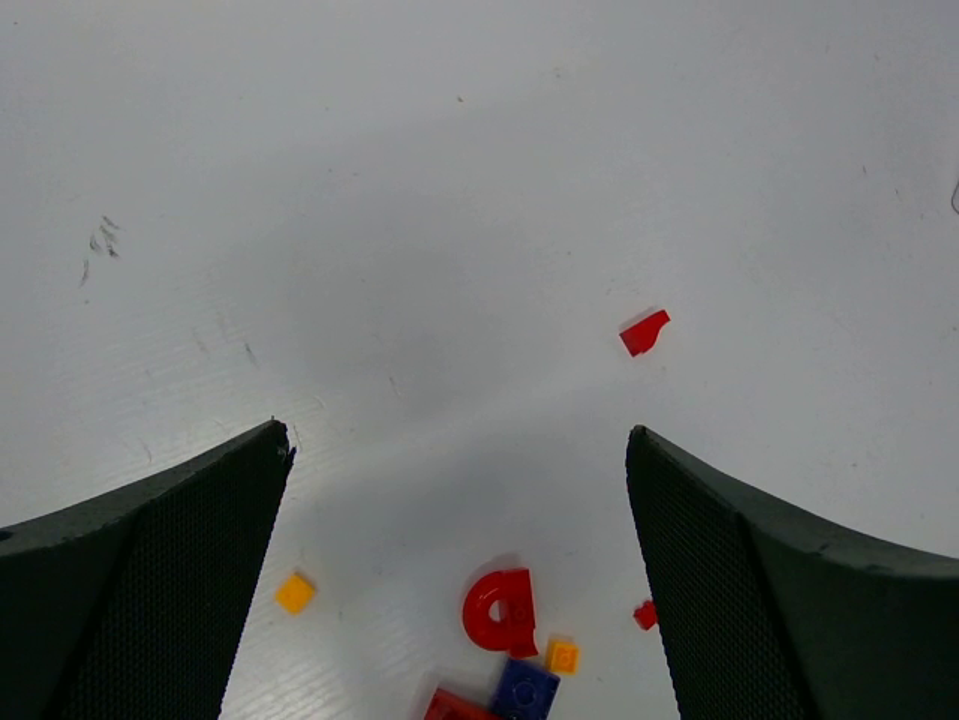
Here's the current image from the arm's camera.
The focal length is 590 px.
Scanning this photo from top to bottom, which of the red wedge at pixel x=646, y=332 or the small orange stud at pixel x=564, y=654 do you reach last? Answer: the small orange stud
Taking the top-left corner as the origin, which would have the minimum y pixel coordinate, the red wedge at pixel x=646, y=332 or the small orange stud at pixel x=564, y=654? Answer: the red wedge
